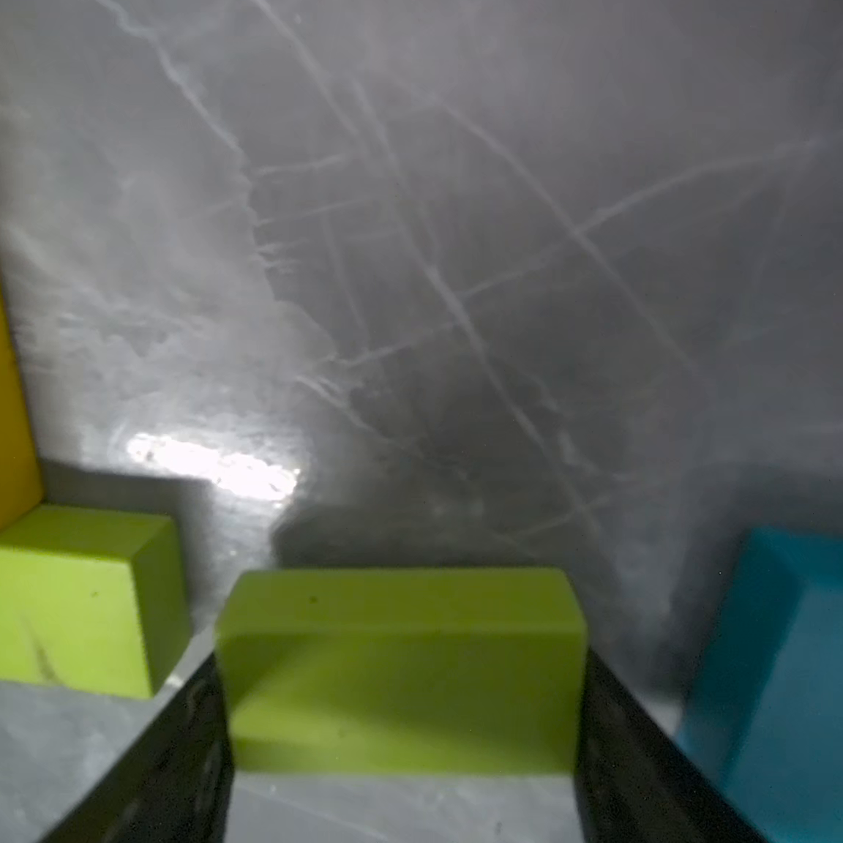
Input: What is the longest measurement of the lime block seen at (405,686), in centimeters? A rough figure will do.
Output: 6
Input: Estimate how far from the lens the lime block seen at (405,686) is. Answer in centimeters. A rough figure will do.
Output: 8
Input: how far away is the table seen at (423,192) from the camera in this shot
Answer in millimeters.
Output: 77
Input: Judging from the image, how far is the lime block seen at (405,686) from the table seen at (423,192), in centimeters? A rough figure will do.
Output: 7
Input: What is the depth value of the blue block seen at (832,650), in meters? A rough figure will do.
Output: 0.08
